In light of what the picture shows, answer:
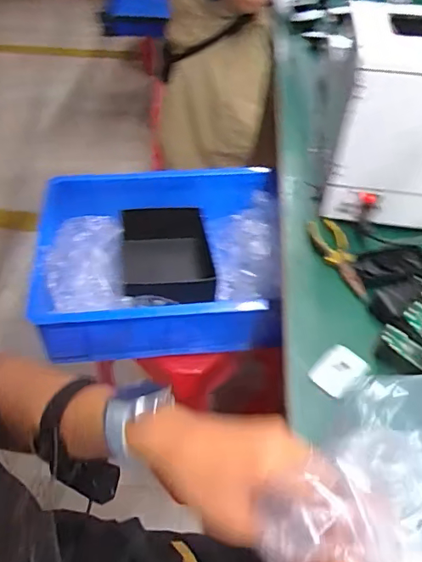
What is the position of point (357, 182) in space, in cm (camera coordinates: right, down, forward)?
(21.3, -14.3, 71.2)

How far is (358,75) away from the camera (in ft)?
1.958

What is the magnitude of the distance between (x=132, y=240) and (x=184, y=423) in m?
0.740

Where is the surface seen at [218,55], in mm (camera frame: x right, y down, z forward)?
(21, -638, 1369)

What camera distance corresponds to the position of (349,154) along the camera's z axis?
0.681 m

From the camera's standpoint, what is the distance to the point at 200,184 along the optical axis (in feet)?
3.425

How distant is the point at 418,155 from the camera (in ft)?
2.216

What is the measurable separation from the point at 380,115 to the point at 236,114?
2.725 ft

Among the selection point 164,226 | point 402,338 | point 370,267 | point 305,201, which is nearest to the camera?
point 402,338

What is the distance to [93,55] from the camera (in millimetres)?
2602

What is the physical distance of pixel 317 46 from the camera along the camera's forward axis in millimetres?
1151

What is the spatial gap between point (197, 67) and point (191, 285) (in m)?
0.804

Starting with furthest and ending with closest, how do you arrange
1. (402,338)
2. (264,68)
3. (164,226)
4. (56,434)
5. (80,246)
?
(264,68) > (164,226) > (80,246) > (402,338) > (56,434)

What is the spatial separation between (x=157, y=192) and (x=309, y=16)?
63.8 centimetres

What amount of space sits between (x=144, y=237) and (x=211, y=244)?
148mm

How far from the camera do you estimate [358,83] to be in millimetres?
604

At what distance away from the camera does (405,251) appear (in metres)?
0.696

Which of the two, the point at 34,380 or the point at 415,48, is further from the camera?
the point at 415,48

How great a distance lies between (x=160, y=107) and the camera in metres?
1.542

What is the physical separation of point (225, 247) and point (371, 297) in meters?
0.461

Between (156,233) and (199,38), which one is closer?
(156,233)

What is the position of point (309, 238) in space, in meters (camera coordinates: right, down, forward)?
(0.153, -0.065, 0.755)
